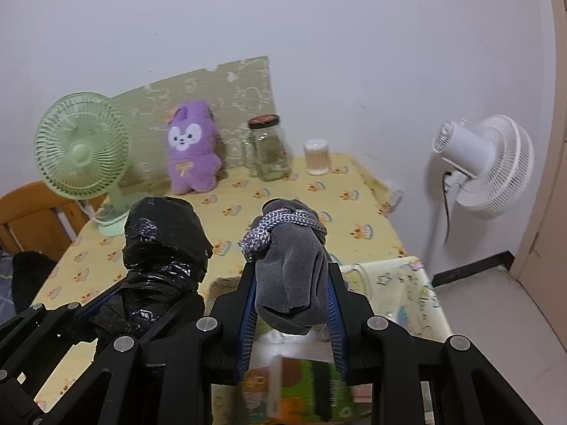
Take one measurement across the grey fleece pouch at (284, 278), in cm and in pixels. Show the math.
Actual span ~ 2.7 cm
Opposite edges: (256, 278), (327, 278)
Span in the image = 327 - 256 = 71 px
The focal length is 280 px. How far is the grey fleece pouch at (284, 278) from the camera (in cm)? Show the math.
Distance from the camera = focal length * actual span / span in the image = 280 * 2.7 / 71 = 10.6 cm
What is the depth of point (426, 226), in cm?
90.9
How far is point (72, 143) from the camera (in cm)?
38.5
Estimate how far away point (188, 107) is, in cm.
62.8
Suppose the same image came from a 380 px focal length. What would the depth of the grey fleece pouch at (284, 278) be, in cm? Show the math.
Distance from the camera = focal length * actual span / span in the image = 380 * 2.7 / 71 = 14.5 cm
